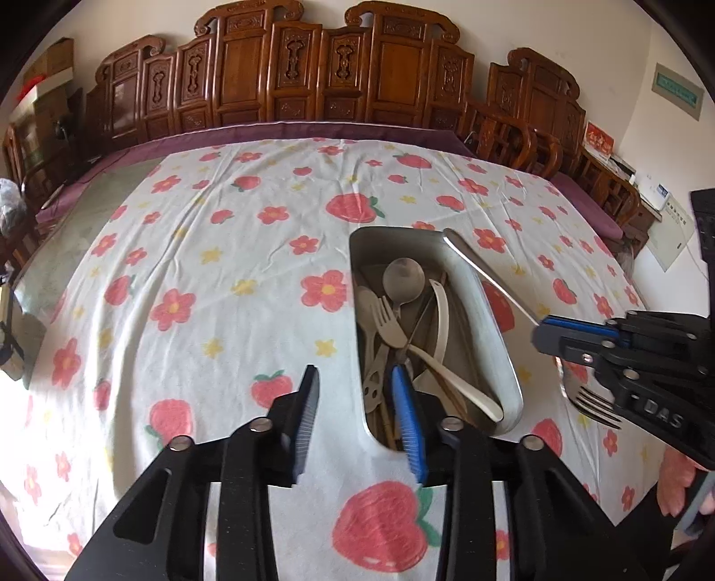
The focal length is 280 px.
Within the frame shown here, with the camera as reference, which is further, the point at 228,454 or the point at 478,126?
the point at 478,126

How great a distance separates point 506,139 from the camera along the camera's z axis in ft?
2.449

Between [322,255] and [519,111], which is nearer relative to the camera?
[322,255]

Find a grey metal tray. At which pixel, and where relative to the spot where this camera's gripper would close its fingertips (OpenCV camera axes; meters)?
(492,322), offset (0.115, -0.019, 0.082)

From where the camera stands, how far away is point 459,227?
380mm

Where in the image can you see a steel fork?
[483, 273]

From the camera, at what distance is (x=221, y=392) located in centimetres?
20.4

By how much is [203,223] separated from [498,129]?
100.5 centimetres

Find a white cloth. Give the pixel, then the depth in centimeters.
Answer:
(201, 291), 26.4 centimeters

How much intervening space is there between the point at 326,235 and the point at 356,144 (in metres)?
0.348

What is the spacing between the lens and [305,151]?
1.629 feet

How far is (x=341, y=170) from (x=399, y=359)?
36.7 centimetres

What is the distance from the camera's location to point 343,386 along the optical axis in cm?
22.2

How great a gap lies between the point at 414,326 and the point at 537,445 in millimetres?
203

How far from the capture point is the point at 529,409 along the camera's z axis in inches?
8.59

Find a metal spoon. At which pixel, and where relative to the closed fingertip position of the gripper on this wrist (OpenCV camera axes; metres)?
[405, 279], offset (0.048, -0.059, 0.142)

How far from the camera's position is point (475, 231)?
15.01 inches

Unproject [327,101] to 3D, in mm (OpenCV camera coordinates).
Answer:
(-129, -879, 954)

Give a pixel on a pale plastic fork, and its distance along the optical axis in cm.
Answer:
(389, 320), 24.7 cm

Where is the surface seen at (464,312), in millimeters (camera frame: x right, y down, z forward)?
(110, 9, 268)

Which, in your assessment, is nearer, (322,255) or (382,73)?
(322,255)

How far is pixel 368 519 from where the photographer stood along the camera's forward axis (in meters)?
0.157
